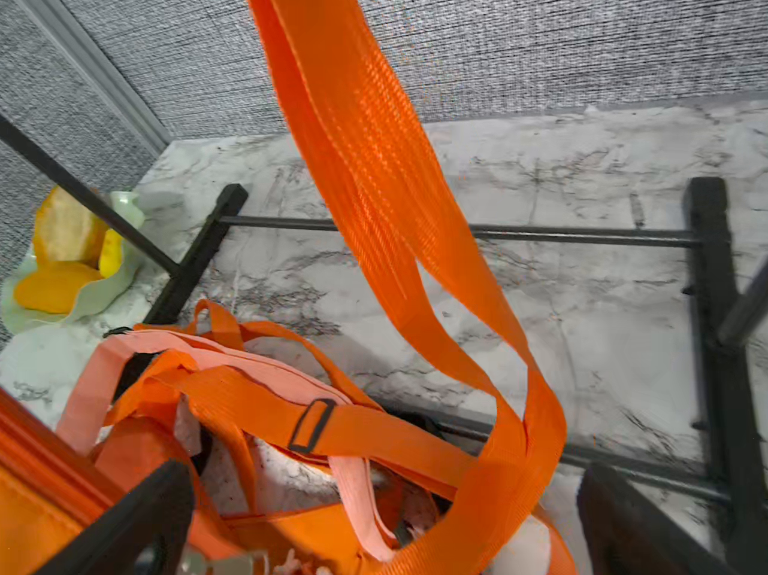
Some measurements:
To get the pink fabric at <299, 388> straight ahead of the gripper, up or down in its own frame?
down

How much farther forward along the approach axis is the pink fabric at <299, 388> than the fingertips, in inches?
~8.5 in

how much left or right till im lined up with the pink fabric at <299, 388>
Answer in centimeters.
left: 8.2 cm

